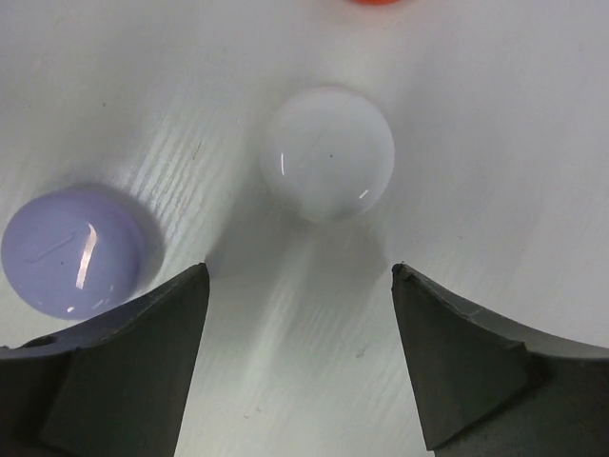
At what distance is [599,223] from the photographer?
0.532 ft

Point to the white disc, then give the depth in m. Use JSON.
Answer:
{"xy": [328, 152], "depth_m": 0.129}

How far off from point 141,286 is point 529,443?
5.45 inches

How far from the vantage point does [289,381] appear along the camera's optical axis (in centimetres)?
16.4

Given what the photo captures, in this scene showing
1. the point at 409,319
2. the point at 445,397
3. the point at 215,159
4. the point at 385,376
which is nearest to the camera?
the point at 445,397

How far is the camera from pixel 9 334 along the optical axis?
0.497 ft

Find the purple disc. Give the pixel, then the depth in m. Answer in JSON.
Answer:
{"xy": [75, 249], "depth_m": 0.132}

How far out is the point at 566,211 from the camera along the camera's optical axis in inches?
6.30

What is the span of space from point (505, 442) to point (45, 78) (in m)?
0.180

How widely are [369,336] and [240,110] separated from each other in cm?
10.9

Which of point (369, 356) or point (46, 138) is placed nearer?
point (46, 138)

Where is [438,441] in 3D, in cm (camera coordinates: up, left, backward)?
(-5.8, -3.6, -10.0)

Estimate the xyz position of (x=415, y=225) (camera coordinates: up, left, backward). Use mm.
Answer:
(2, -47, -156)

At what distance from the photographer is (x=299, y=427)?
0.168 m

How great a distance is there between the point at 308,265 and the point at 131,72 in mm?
101

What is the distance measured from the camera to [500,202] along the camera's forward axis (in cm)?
15.7

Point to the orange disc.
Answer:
[375, 1]

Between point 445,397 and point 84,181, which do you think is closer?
point 445,397

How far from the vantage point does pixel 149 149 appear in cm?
14.3

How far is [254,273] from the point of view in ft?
0.507
